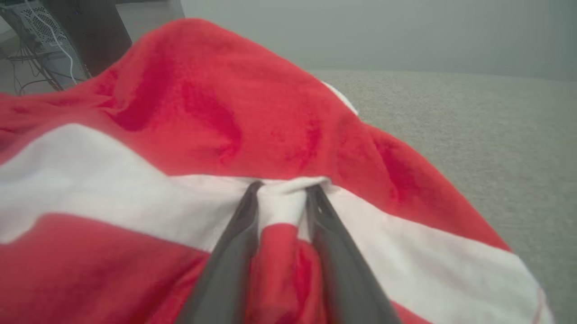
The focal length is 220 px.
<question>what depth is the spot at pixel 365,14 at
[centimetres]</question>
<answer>about 42.7 centimetres</answer>
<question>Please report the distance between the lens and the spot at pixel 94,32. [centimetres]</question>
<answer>about 96.5 centimetres</answer>
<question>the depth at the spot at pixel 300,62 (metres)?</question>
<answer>about 0.510 metres</answer>
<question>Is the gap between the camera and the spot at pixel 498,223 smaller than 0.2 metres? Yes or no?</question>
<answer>yes</answer>
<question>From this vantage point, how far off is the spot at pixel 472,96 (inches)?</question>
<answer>about 7.6 inches</answer>
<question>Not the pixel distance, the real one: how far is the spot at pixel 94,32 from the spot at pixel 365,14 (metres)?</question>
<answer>about 1.220 metres</answer>
